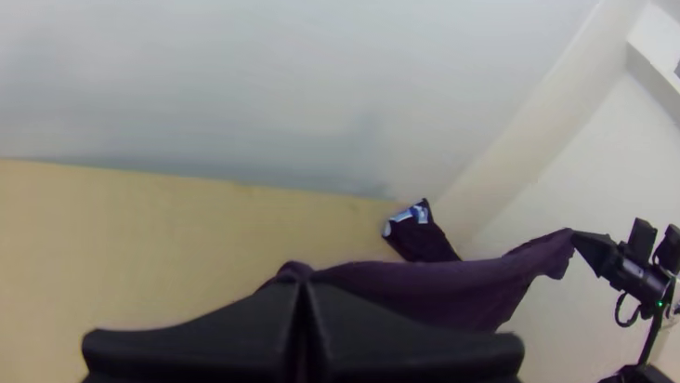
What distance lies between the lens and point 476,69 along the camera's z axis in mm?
779

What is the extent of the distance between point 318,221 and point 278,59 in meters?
0.385

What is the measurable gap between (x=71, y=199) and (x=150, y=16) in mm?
346

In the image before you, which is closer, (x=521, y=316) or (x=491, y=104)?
(x=491, y=104)

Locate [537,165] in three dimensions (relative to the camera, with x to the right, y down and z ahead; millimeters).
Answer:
(1141, -153, 1591)

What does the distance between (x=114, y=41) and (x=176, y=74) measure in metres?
0.129

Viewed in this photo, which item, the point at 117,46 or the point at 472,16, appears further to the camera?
the point at 472,16

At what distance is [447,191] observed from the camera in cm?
132.0

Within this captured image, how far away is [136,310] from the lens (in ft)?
1.248

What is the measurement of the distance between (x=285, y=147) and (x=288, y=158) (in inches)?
1.51

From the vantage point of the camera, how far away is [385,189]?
1.060 m

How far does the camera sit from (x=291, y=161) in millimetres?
761

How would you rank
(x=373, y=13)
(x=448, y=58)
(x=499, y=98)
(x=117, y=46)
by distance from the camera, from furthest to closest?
(x=499, y=98)
(x=448, y=58)
(x=373, y=13)
(x=117, y=46)

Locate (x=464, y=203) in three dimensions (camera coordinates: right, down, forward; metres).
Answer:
(0.620, 0.053, 1.516)

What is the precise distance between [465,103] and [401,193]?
0.397 meters

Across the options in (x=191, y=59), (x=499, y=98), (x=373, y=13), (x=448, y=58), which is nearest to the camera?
(x=191, y=59)

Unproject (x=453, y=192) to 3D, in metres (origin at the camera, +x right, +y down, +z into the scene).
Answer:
(0.506, 0.003, 1.362)

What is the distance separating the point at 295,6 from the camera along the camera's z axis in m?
0.473

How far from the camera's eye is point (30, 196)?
363mm

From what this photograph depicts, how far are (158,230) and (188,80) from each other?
271 millimetres

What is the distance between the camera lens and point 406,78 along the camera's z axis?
28.02 inches

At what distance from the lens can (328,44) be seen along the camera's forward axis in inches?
22.01

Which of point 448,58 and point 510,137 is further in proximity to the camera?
point 510,137
